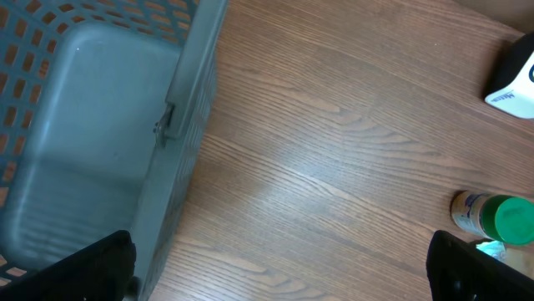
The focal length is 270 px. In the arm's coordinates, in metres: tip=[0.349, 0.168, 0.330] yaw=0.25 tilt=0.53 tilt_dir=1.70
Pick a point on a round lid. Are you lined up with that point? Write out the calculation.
Round lid: pixel (514, 214)
Spot straight below the gripper: (251, 186)
Offset right in the image ≈ 0.357 m
Offset up in the image ≈ -0.030 m
Image right, in the arm's axes = (cos(yaw), sin(yaw)) = (cos(0.25), sin(0.25)) = (0.969, 0.247)
Image up, in the arm's axes = (-sin(yaw), cos(yaw)) = (-0.247, 0.969)
Move = offset right * image right + offset up * image up = 0.357 * (0.969, 0.247) + (-0.030) * (-0.247, 0.969) = (0.353, 0.059) m
Target = tip + move = (0.349, 0.168) + (0.353, 0.059) = (0.702, 0.227) m
Distance to move = sqrt(0.353^2 + 0.059^2) = 0.358 m
Lined up (within 0.02 m)? 0.358 >= 0.02, so no
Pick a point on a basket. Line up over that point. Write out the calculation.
Basket: pixel (108, 71)
Spot straight below the gripper: (251, 186)
Offset right in the image ≈ -0.220 m
Offset up in the image ≈ 0.171 m
Image right, in the arm's axes = (cos(yaw), sin(yaw)) = (cos(0.25), sin(0.25)) = (0.969, 0.247)
Image up, in the arm's axes = (-sin(yaw), cos(yaw)) = (-0.247, 0.969)
Move = offset right * image right + offset up * image up = -0.220 * (0.969, 0.247) + 0.171 * (-0.247, 0.969) = (-0.255, 0.111) m
Target = tip + move = (0.349, 0.168) + (-0.255, 0.111) = (0.094, 0.279) m
Distance to move = sqrt((-0.255)^2 + 0.111^2) = 0.278 m
Lined up already (within 0.02 m)? 0.278 >= 0.02, so no
